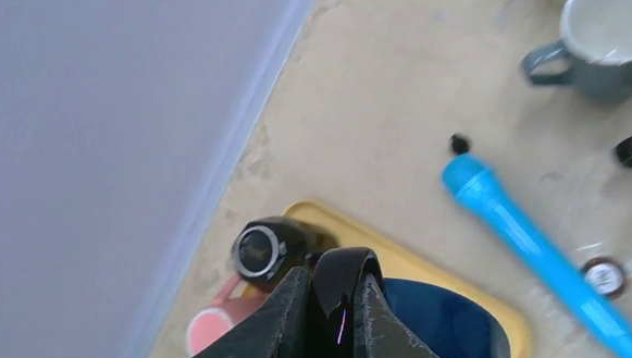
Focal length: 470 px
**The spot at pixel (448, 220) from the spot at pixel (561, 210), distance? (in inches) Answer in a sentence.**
The 3D distance between the spot at pixel (448, 220) and the spot at pixel (561, 210) comes to 4.4 inches.

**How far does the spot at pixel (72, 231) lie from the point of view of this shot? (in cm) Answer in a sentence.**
The camera sees the spot at pixel (72, 231) at a depth of 51.7 centimetres.

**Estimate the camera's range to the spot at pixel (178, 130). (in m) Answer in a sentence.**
Looking through the camera, the spot at pixel (178, 130) is about 0.582 metres away.

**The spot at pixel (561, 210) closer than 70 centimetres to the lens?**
yes

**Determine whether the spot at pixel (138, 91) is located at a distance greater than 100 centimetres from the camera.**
no

